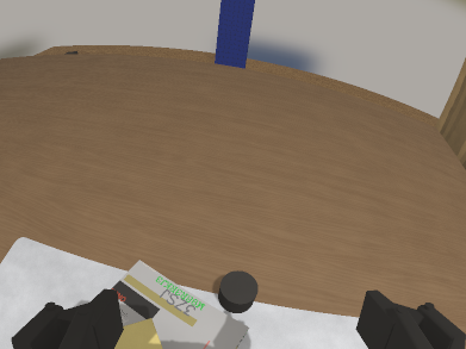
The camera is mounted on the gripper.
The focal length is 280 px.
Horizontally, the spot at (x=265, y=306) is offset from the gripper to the right.
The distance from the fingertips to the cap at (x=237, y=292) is 17.4cm.
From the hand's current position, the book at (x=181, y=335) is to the left.
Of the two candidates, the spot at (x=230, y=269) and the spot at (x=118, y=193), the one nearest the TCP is the spot at (x=230, y=269).
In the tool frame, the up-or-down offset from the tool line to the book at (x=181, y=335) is 10.8cm down.
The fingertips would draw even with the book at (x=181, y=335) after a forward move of 11.8cm.
